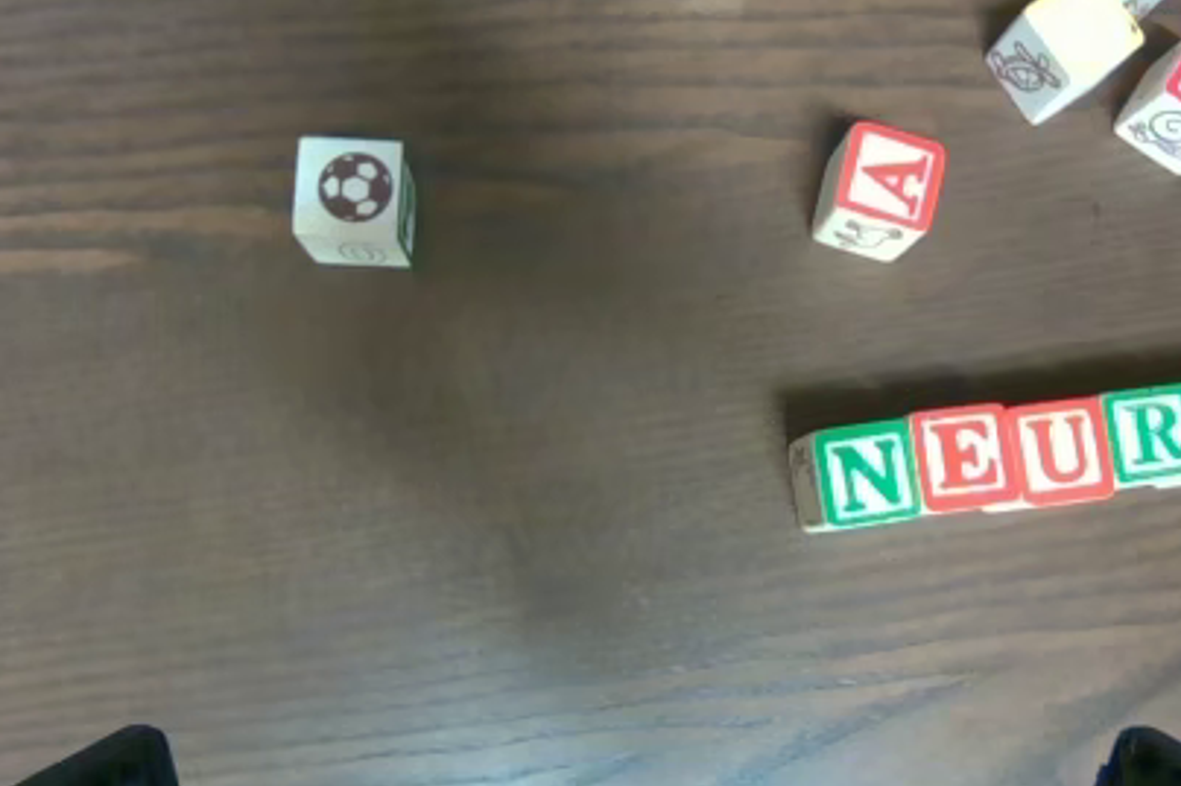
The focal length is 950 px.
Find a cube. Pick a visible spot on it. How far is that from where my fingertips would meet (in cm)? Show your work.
Where the fingertips would meet: at (622, 783), depth ≈ 9.5 cm
Cube: at (1074, 36), depth ≈ 29.4 cm
Forward = object depth - fingertip depth = 29.4 - 9.5 = 19.9 cm
Right of the fingertips ≈ 13.9 cm
Down from the fingertips ≈ -16.2 cm
Distance = sqrt(forward^2 + right^2 + down^2) = sqrt(19.9^2 + 13.9^2 + (-16.2)^2) = 29.2 cm
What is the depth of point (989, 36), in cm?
32.8
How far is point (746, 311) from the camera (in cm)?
31.0
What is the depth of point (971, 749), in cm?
29.9
